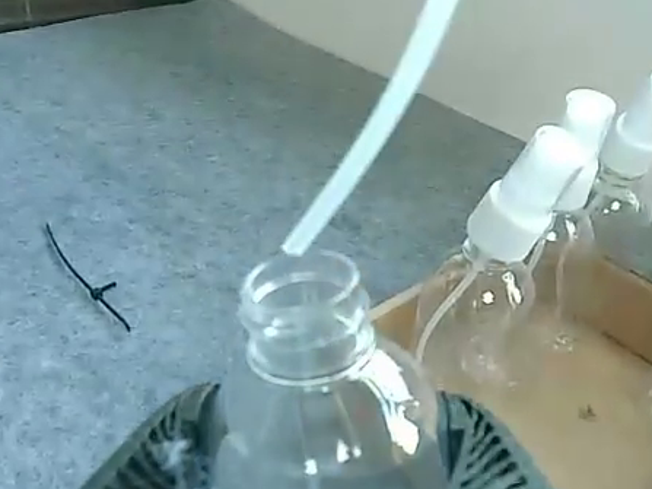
[request] What is the depth separation between the spot at (x=642, y=50) and the spot at (x=48, y=0), the farther of the two?
1) 45.3 cm 2) 23.3 cm 3) 88.1 cm 4) 171.2 cm
[reply] 2)
[request] What is the depth separation between the spot at (x=158, y=336) and the spot at (x=326, y=47), the farther of the two?
1) 57.5 cm 2) 33.4 cm
[reply] 2)
[request] What is the depth separation between the spot at (x=48, y=463) and the spot at (x=343, y=57), the farther of the two?
1) 38.1 cm 2) 55.1 cm 3) 79.6 cm 4) 114.9 cm
[reply] 1)
[request] Quick one: depth of the spot at (x=343, y=18)?
1) 62.8 cm 2) 103.5 cm
[reply] 1)
